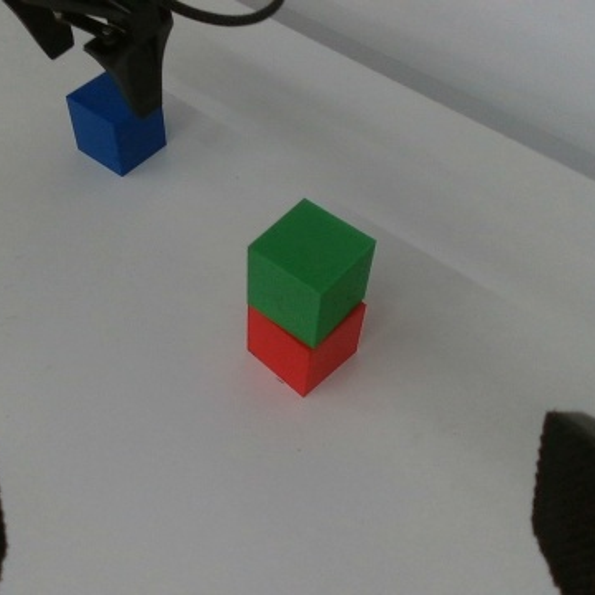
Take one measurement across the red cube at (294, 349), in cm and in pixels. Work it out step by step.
True size: about 6.4 cm
Edges: (250, 351), (356, 348)
Apparent size = sqrt((356 - 250)^2 + (351 - 348)^2) = 106 px
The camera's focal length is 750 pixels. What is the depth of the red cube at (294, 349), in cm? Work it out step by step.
Distance from the camera = focal length * true size / apparent size = 750 * 6.4 / 106 = 45.3 cm
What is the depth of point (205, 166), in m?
0.569
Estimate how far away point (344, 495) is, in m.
0.411
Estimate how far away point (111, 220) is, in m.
0.533
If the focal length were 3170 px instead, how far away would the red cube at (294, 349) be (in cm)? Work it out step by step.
Distance from the camera = focal length * true size / apparent size = 3170 * 6.4 / 106 = 191.4 cm
